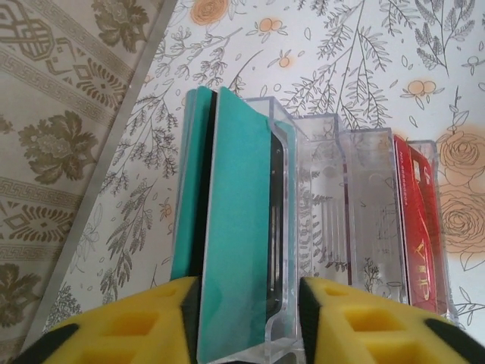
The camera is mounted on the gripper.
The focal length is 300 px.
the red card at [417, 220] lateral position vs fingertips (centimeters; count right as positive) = +8.3
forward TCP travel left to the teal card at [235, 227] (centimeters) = 1.7
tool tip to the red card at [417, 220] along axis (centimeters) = 5.3
